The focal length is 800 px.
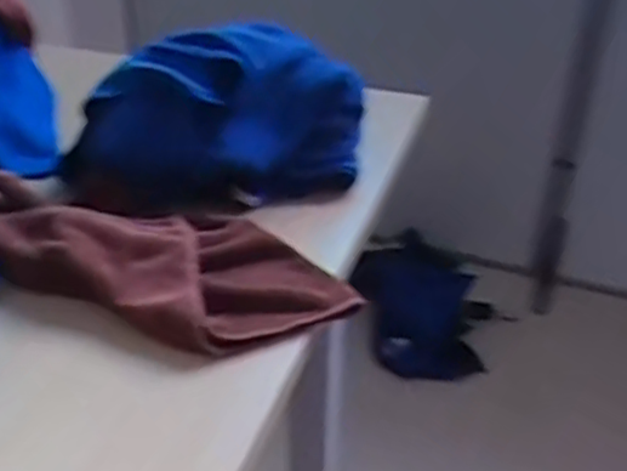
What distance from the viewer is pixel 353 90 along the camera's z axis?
2.728 ft

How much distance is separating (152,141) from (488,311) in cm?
144.5

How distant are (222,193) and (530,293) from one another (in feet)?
5.13

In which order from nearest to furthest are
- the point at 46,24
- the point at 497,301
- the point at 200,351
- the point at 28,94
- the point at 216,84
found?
the point at 200,351, the point at 216,84, the point at 28,94, the point at 497,301, the point at 46,24

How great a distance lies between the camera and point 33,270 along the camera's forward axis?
0.65 m

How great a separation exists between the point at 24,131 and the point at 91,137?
4.48 inches

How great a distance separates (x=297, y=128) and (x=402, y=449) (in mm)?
830

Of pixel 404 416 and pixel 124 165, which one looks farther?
pixel 404 416

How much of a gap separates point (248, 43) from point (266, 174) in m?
0.13

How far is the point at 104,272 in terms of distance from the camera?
63.8 cm

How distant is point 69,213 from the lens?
2.231ft

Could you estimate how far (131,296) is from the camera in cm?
62.9

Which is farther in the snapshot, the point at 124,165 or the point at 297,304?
the point at 124,165

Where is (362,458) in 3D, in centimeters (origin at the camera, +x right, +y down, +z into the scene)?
(8.5, 39.0, 139.9)

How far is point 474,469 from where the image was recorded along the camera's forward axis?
4.566 feet

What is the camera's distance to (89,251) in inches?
25.54

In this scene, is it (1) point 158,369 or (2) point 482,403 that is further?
(2) point 482,403

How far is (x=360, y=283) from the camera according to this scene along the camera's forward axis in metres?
1.84

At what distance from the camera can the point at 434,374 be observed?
74.30 inches

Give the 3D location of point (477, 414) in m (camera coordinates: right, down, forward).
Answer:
(0.332, 0.363, 1.629)

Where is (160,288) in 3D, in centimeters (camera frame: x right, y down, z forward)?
(-12.0, 4.1, 62.3)

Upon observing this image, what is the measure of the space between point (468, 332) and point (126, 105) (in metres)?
1.35

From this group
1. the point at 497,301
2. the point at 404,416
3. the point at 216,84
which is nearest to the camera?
the point at 216,84
